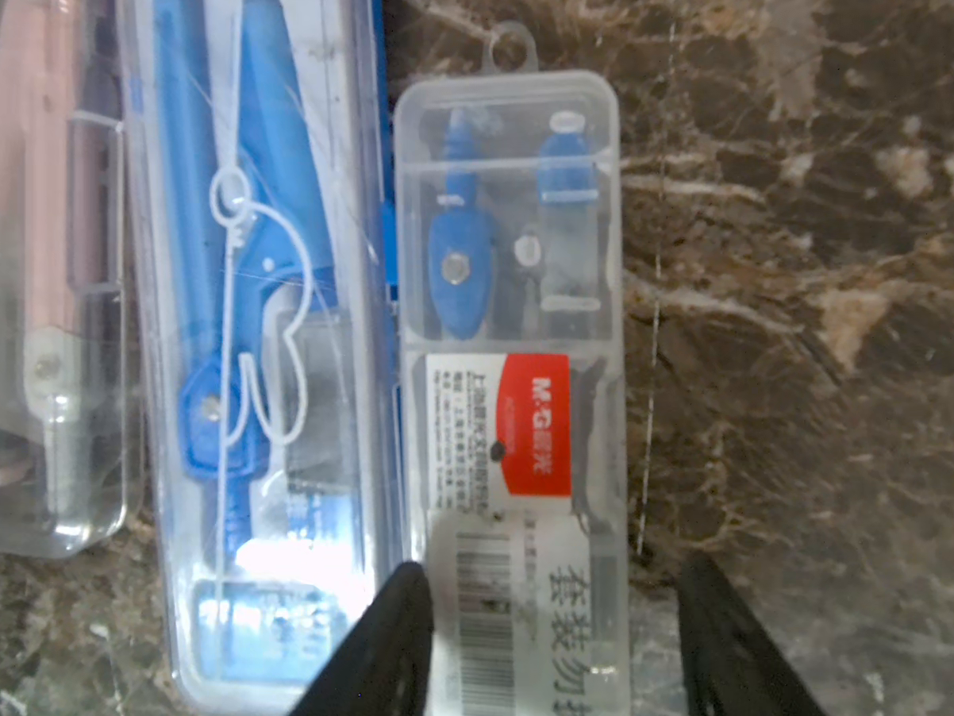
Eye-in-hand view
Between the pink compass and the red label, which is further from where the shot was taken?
pink compass
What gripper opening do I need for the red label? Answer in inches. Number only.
0.5
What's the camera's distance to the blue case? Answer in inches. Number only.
4.1
